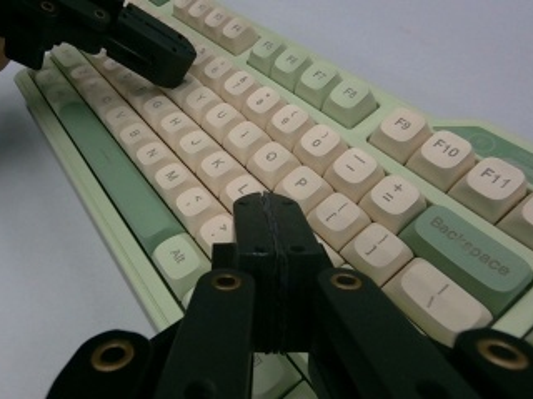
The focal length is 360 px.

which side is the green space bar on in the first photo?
left
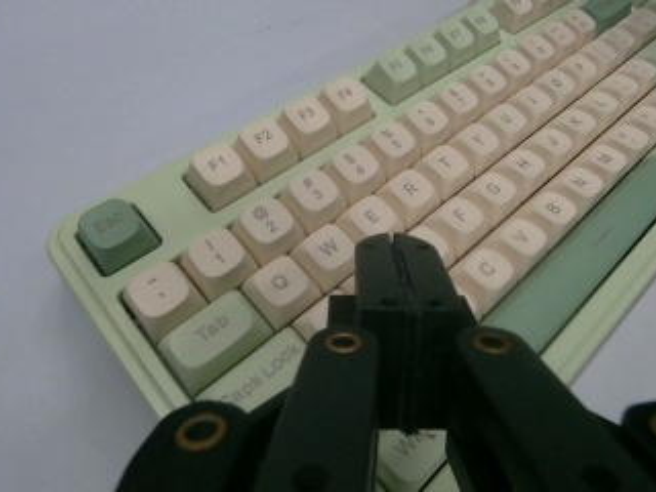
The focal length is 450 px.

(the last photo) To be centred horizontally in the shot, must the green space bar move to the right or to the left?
left
